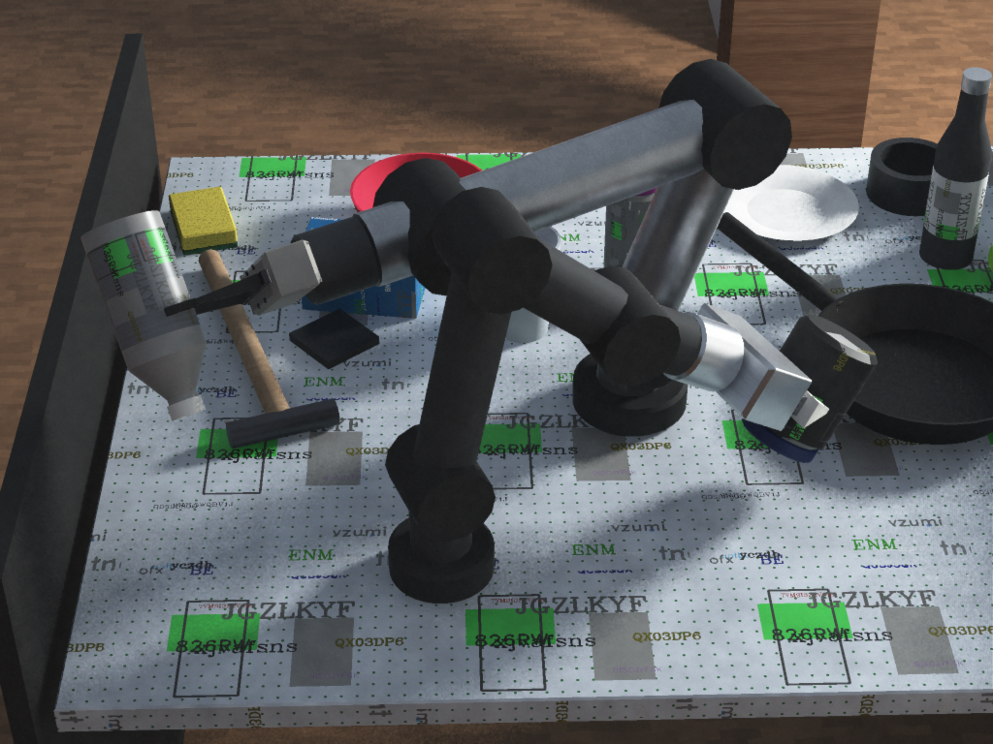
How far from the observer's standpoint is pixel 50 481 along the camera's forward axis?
169.0 centimetres

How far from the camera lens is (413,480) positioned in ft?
5.403

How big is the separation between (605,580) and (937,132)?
221.3 cm

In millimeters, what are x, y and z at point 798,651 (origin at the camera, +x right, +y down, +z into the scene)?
(264, 245, 1662)

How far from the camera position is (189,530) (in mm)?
1787

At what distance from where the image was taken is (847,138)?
3501 millimetres

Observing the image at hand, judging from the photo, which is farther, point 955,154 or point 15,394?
point 15,394

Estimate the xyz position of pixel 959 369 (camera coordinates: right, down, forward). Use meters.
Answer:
(0.482, -0.003, 1.977)

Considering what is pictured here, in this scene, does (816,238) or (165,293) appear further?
(816,238)

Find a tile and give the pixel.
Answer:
(334,338)

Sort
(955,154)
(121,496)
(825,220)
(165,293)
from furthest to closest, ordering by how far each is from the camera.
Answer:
(825,220), (955,154), (121,496), (165,293)

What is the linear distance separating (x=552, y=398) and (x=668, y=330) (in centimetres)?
33.7

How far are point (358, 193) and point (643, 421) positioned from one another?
498mm

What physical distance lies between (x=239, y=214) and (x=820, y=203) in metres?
0.682

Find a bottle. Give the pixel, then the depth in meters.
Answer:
(959, 179), 2.059 meters

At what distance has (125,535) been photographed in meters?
1.782

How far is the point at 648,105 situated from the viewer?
3789 mm

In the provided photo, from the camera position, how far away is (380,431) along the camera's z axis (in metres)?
1.903

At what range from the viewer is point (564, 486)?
1836 millimetres
